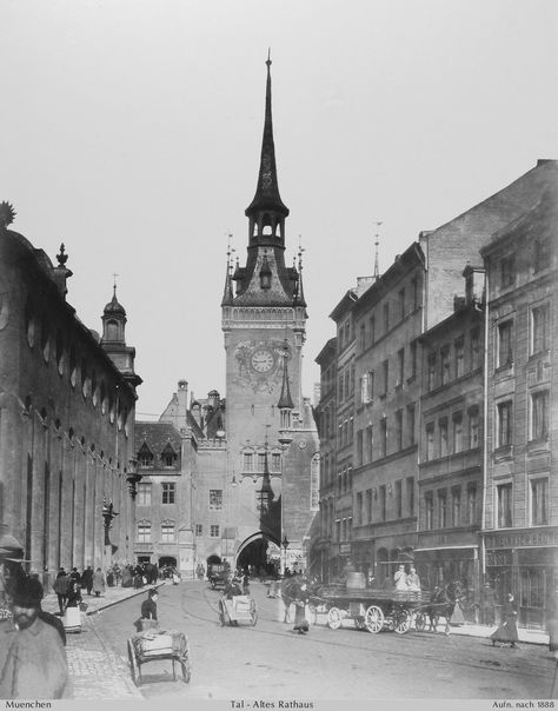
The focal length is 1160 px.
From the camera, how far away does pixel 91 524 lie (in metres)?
49.8

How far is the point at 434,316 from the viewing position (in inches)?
1088

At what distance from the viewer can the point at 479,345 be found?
90.2 feet

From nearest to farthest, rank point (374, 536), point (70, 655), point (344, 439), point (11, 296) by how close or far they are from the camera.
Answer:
point (70, 655) → point (11, 296) → point (374, 536) → point (344, 439)

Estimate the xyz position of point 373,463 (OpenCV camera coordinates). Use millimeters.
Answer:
(2516, 2860, 30812)

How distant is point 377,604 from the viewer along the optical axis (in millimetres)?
27281

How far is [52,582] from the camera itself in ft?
121

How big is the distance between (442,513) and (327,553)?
15.3m

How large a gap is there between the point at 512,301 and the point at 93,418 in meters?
25.5

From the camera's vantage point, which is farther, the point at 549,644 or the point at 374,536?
the point at 374,536

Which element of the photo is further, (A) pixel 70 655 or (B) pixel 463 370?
(B) pixel 463 370

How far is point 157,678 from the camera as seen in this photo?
18.7m

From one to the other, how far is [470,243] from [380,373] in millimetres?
3961

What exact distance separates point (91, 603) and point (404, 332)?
12340mm

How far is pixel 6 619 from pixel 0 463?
7809mm

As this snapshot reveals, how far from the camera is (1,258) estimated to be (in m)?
23.0

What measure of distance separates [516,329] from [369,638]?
762cm

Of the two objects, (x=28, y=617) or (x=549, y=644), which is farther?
(x=549, y=644)

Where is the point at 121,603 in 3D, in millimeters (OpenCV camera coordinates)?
(-3967, 6256, 29297)

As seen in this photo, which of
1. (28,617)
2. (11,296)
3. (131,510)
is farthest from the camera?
(131,510)

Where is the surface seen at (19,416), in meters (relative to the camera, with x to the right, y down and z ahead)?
(-6.63, 1.55, 29.64)

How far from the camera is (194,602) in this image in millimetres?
25766

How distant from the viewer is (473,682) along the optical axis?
18.8m
